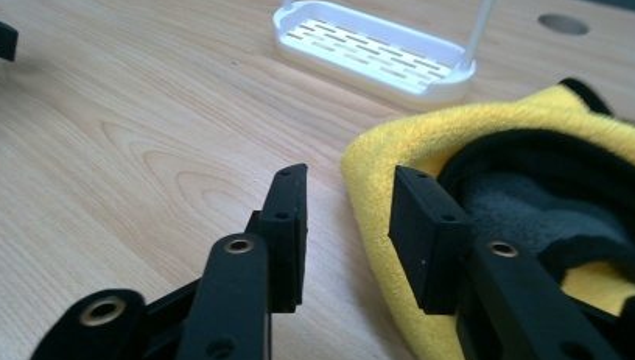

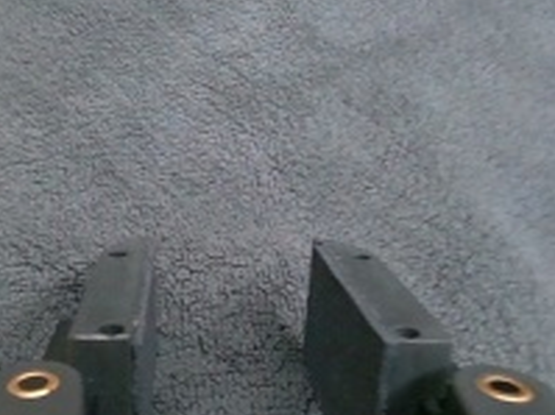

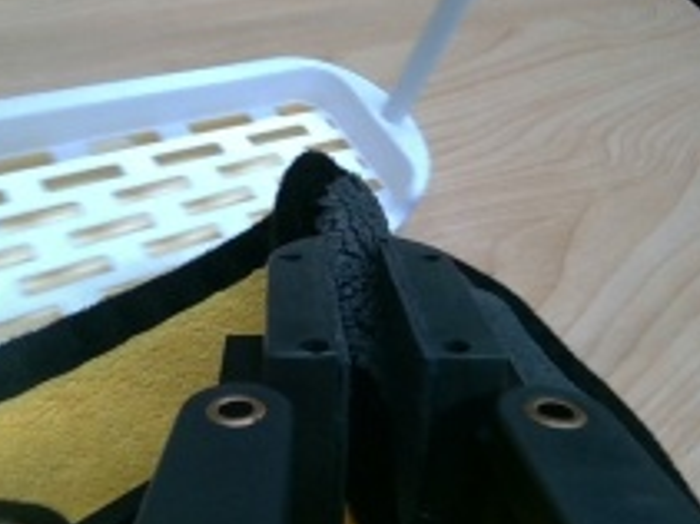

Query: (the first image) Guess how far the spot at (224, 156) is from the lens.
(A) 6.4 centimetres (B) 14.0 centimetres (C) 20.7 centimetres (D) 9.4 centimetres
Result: C
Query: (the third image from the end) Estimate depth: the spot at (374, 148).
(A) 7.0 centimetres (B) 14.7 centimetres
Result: B
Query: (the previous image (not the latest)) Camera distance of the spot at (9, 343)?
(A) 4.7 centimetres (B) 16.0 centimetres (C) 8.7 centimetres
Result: C
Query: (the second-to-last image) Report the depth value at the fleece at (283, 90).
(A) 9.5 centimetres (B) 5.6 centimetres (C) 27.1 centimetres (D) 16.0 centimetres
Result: D
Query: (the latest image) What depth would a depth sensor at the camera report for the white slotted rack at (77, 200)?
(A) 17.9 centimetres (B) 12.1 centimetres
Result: A
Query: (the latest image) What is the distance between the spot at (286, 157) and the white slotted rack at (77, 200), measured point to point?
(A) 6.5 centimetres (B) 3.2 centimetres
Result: A
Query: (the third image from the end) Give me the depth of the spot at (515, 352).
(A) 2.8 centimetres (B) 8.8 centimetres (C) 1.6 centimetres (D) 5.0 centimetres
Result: D
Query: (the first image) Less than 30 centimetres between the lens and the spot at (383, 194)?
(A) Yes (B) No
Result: A
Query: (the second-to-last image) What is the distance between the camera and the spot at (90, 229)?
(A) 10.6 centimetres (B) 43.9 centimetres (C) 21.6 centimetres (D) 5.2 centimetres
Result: A
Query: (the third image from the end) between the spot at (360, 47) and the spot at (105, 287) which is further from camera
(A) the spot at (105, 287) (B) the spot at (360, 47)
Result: B
